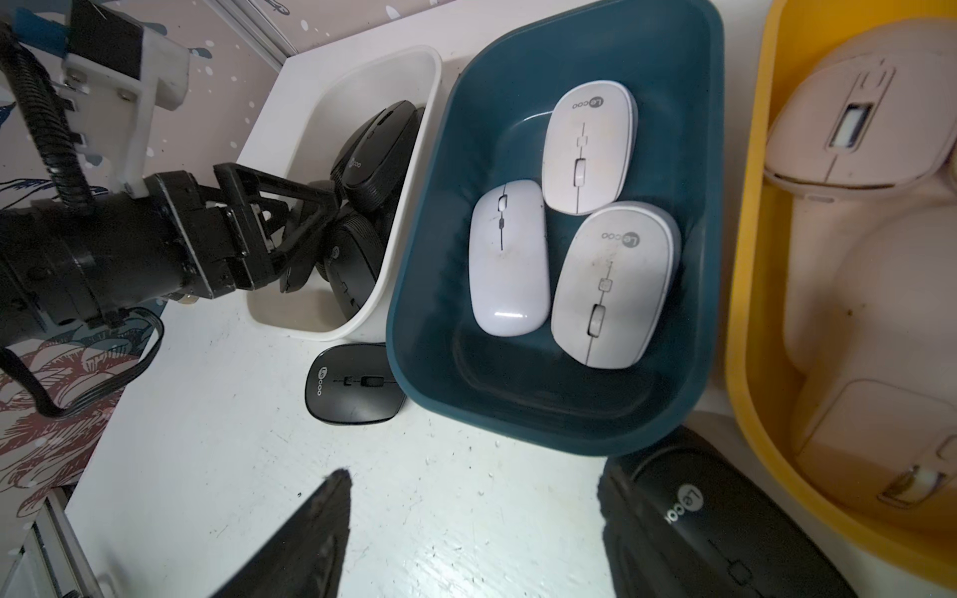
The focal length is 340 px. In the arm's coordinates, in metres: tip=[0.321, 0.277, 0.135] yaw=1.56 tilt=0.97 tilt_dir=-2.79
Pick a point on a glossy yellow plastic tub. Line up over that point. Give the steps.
Glossy yellow plastic tub: at (746, 290)
Going straight down, the gripper lands at: (573, 472)
Offset right in the picture ≈ 0.086 m
Offset up in the picture ≈ 0.062 m
Picture right, in the arm's axes = (cos(yaw), sin(yaw)) = (cos(1.56), sin(1.56)) = (0.011, 1.000)
Picture up, in the arm's axes = (-sin(yaw), cos(yaw)) = (-1.000, 0.011)
Move = offset right × picture right + offset up × picture up = 0.086 × (0.011, 1.000) + 0.062 × (-1.000, 0.011) = (-0.061, 0.087) m
Target = tip + move = (0.321, 0.277) + (-0.061, 0.087) = (0.260, 0.364) m
Distance to move = √((-0.061)² + 0.087²) = 0.106 m
Lined up already (within 0.02 m)? 0.106 ≥ 0.02, so no
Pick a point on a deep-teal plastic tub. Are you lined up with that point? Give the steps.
Deep-teal plastic tub: at (429, 320)
Going straight down, the gripper lands at: (573, 472)
Offset right in the picture ≈ -0.077 m
Offset up in the picture ≈ 0.086 m
Picture right, in the arm's axes = (cos(yaw), sin(yaw)) = (cos(1.56), sin(1.56)) = (0.011, 1.000)
Picture up, in the arm's axes = (-sin(yaw), cos(yaw)) = (-1.000, 0.011)
Move = offset right × picture right + offset up × picture up = -0.077 × (0.011, 1.000) + 0.086 × (-1.000, 0.011) = (-0.087, -0.076) m
Target = tip + move = (0.321, 0.277) + (-0.087, -0.076) = (0.234, 0.201) m
Distance to move = √((-0.087)² + (-0.076)²) = 0.116 m
Lined up (within 0.02 m)? 0.116 ≥ 0.02, so no
